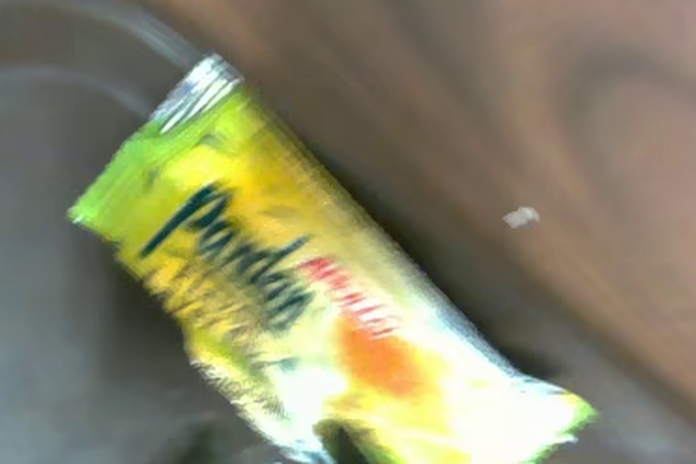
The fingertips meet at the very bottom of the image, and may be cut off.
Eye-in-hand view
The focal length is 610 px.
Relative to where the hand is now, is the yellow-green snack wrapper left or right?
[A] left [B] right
B

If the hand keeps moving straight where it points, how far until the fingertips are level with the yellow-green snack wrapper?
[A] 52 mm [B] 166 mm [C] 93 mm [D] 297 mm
A

